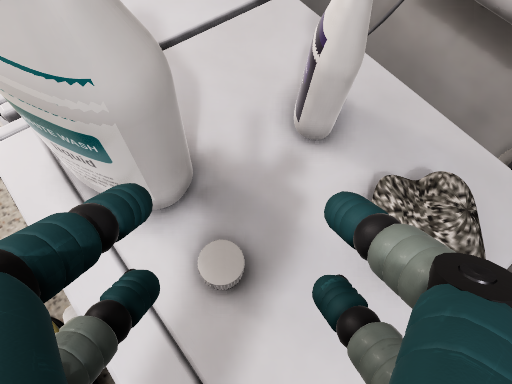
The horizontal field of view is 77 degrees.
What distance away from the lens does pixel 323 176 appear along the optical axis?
1.528ft

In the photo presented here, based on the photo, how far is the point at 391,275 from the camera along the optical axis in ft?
0.28

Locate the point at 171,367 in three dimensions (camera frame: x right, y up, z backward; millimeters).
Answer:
(-91, -190, -348)

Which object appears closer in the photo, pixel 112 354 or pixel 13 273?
pixel 13 273

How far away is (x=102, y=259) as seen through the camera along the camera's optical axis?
39.3 centimetres

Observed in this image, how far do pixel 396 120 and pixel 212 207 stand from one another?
12.94 inches

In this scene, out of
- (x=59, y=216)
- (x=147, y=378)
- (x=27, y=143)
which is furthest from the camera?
(x=27, y=143)

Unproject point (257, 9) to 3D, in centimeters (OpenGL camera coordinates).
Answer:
(0.3, 35.0, -61.8)

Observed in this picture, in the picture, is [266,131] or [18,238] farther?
[266,131]

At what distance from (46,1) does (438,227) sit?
16.16 inches

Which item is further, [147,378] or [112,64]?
[147,378]

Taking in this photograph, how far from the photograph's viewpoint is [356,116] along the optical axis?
51.9 cm

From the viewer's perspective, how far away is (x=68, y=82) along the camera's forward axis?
0.23 m

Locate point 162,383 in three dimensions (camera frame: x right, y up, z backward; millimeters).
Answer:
(-99, -203, -341)

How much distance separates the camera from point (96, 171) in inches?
13.65

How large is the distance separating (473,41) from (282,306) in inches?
28.72

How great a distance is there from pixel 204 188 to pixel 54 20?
0.27 metres

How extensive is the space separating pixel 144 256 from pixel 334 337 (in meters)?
0.25

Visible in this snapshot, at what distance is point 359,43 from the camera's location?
35.0cm

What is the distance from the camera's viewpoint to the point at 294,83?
1.774 feet

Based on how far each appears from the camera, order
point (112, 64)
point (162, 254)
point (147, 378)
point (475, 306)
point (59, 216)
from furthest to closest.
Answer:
point (162, 254), point (147, 378), point (112, 64), point (59, 216), point (475, 306)

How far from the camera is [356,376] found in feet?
1.17

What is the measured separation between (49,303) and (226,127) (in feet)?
3.44
